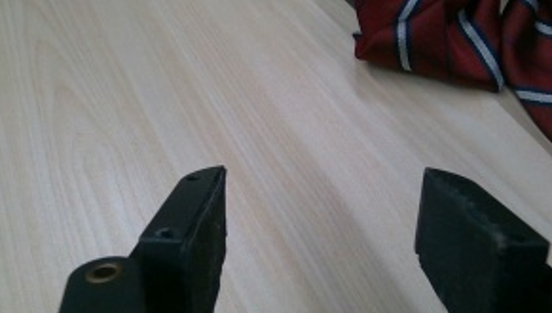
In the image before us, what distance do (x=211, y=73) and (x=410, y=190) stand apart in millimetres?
118

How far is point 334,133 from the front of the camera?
19.3cm

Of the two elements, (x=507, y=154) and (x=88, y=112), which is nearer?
(x=507, y=154)

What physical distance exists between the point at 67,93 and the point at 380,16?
17.2cm

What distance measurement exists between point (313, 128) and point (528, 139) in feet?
0.307

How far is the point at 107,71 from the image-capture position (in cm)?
23.4

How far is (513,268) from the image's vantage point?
2.66 inches

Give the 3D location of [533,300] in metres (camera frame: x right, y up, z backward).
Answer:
(0.044, -0.025, -0.069)

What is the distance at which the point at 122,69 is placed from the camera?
0.763 ft

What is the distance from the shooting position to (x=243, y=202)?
186 millimetres

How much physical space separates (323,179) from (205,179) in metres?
0.095

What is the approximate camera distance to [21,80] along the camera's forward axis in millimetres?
243

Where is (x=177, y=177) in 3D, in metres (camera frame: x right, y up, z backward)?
(-0.047, -0.010, -0.198)

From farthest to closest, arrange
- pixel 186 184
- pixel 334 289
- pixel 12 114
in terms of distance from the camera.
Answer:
pixel 12 114 > pixel 334 289 > pixel 186 184

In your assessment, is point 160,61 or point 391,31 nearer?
point 391,31

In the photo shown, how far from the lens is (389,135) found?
18.8 centimetres

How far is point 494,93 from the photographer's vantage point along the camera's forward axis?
18.8 centimetres

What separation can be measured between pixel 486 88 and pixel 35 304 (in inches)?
8.85

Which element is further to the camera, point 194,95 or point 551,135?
point 194,95

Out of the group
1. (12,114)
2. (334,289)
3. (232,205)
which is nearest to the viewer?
(334,289)

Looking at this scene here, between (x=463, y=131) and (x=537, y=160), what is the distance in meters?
0.032

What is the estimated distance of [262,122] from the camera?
20.2 cm

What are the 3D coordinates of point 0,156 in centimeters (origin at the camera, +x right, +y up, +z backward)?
(-14.7, 0.0, -22.1)
